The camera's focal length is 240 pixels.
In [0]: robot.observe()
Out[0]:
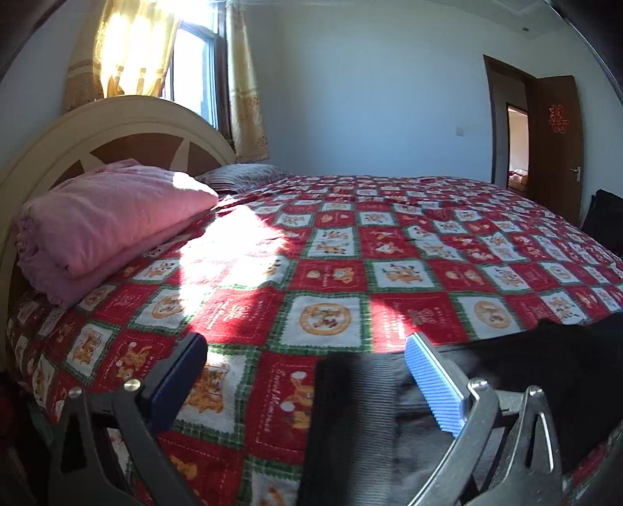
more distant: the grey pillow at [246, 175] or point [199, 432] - the grey pillow at [246, 175]
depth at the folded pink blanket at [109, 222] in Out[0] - 308 millimetres
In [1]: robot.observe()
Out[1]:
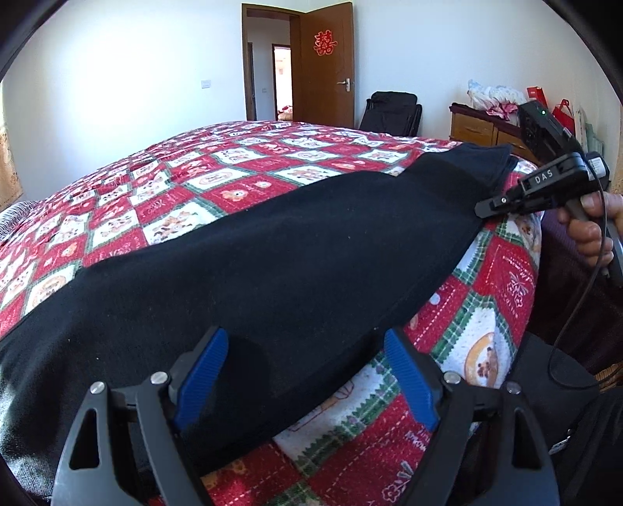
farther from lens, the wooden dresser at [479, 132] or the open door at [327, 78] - the open door
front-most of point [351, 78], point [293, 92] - point [351, 78]
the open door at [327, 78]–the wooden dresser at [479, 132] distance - 1706 millimetres
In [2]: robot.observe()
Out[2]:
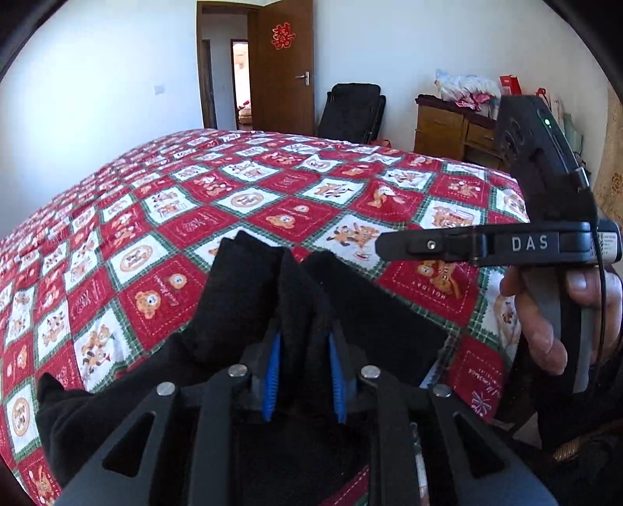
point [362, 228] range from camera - 267 millimetres
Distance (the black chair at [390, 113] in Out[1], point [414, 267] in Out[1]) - 2137 millimetres
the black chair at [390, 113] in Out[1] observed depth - 1683 millimetres
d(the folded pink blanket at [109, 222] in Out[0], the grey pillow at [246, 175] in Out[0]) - 804 millimetres
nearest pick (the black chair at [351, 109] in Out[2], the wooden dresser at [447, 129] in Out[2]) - the wooden dresser
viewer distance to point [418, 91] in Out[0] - 1523 millimetres
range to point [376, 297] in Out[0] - 245 millimetres
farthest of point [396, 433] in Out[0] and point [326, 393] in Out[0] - point [326, 393] in Out[0]
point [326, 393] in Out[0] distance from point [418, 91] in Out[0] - 2361 millimetres
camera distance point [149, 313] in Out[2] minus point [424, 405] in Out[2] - 118 millimetres
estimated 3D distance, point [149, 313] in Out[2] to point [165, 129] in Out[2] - 2173 millimetres
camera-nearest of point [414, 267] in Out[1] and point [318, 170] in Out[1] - point [414, 267] in Out[1]
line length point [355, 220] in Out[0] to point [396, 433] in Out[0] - 438 millimetres
